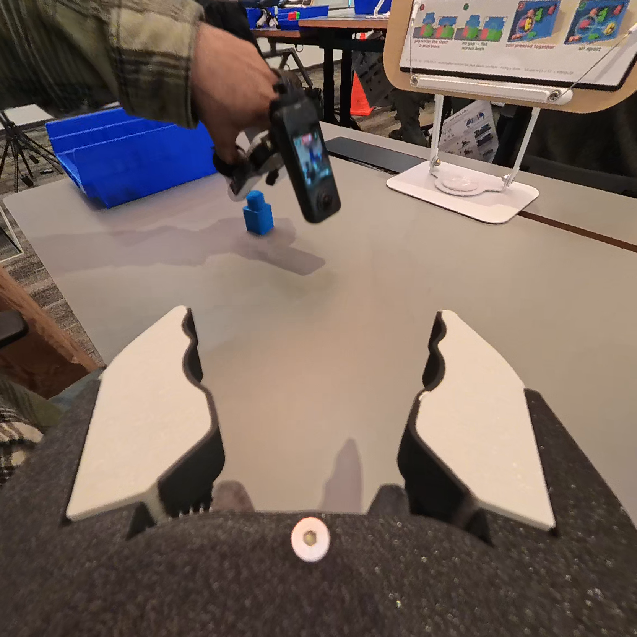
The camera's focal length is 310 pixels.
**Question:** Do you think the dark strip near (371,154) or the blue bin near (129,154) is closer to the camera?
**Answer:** the blue bin

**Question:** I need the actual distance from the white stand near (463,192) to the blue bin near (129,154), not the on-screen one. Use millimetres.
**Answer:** about 577 millimetres

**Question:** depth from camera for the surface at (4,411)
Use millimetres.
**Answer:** about 266 millimetres

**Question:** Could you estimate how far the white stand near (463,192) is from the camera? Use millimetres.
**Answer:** about 544 millimetres

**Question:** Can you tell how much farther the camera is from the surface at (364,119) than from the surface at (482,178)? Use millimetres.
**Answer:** about 2962 millimetres

